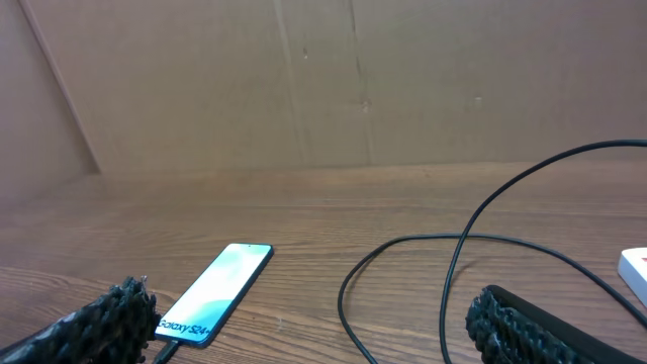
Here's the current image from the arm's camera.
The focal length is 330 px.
* **the surface at [189, 342] distance from lens:** 32.5 centimeters
* **how much farther the surface at [89, 41] is than the surface at [507, 74]:** 27.4 centimeters
* **camera depth of the surface at [316, 311]:** 34.0 centimeters
* **Euclidean the surface at [203, 84]–the surface at [507, 74]:** 58.8 centimeters
* **the surface at [629, 126] distance from viewpoint:** 47.8 centimeters
* **distance camera to the surface at [203, 84]:** 71.5 centimeters
